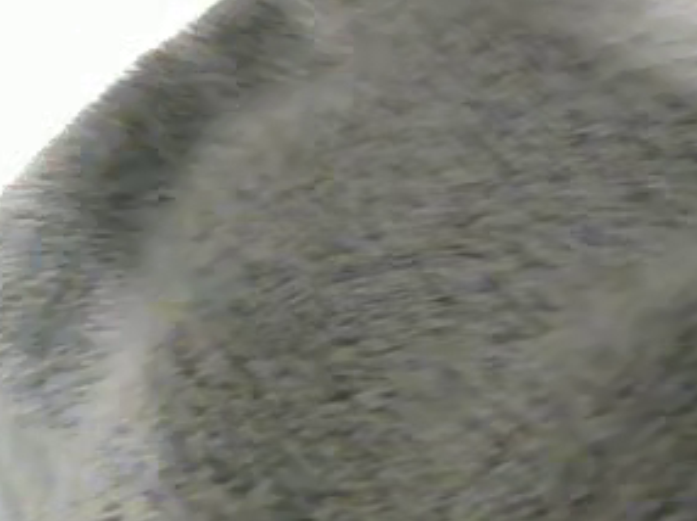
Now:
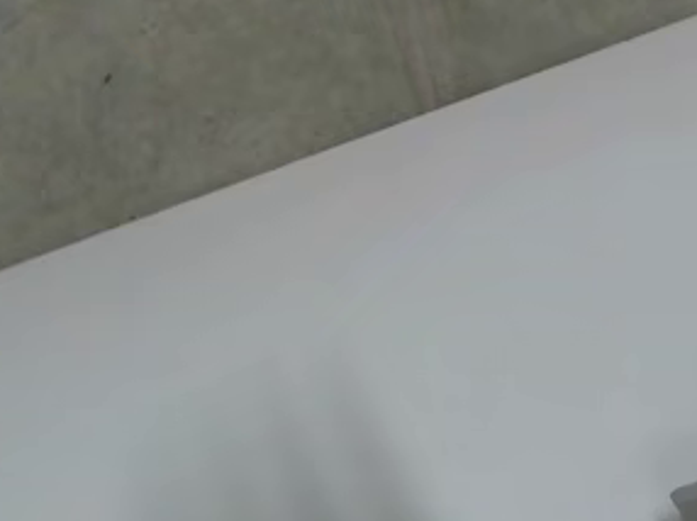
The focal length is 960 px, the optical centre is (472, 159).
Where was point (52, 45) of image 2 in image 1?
out of view
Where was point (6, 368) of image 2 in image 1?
out of view
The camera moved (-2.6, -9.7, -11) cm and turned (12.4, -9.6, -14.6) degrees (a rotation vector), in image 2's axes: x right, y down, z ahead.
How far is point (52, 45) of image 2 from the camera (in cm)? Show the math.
Same point in image 1: out of view, so can't triangulate
Depth: about 61.7 cm
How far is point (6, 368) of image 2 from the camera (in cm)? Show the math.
Same point in image 1: out of view, so can't triangulate
Depth: about 51.2 cm
